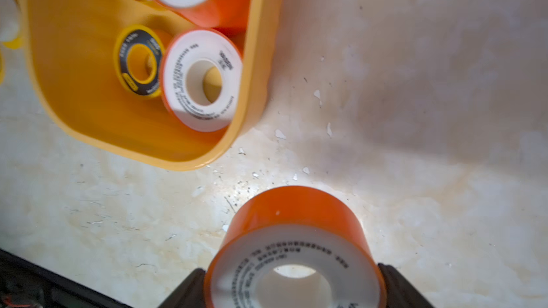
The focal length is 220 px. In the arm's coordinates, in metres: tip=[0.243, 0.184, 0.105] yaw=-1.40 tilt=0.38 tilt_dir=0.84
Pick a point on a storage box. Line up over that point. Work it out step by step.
Storage box: at (74, 94)
Where the gripper would land: (322, 199)
Offset right in the image ≈ -0.182 m
Offset up in the image ≈ 0.079 m
Image right, in the arm's axes = (cos(yaw), sin(yaw)) = (cos(-1.40), sin(-1.40)) = (0.170, -0.985)
Image up, in the arm's axes = (-sin(yaw), cos(yaw)) = (0.985, 0.170)
Move = offset right · image right + offset up · image up = -0.182 · (0.170, -0.985) + 0.079 · (0.985, 0.170) = (0.047, 0.193) m
Goal = tip + move = (0.243, 0.184) + (0.047, 0.193) = (0.290, 0.377) m
Length of the move = √(0.047² + 0.193²) = 0.199 m
Lined up to begin with (within 0.02 m)? 0.199 ≥ 0.02, so no
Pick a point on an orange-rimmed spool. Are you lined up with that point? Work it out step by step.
Orange-rimmed spool: at (293, 230)
Where the gripper would land: (322, 199)
Offset right in the image ≈ 0.003 m
Offset up in the image ≈ 0.030 m (measured in the arm's xy plane; from this camera angle, the point appears below the landing spot)
Image right, in the arm's axes = (cos(yaw), sin(yaw)) = (cos(-1.40), sin(-1.40)) = (0.170, -0.985)
Image up, in the arm's axes = (-sin(yaw), cos(yaw)) = (0.985, 0.170)
Move = offset right · image right + offset up · image up = 0.003 · (0.170, -0.985) + 0.030 · (0.985, 0.170) = (0.030, 0.002) m
Goal = tip + move = (0.243, 0.184) + (0.030, 0.002) = (0.273, 0.186) m
Length of the move = √(0.030² + 0.002²) = 0.030 m
Lined up (within 0.02 m)? 0.030 ≥ 0.02, so no
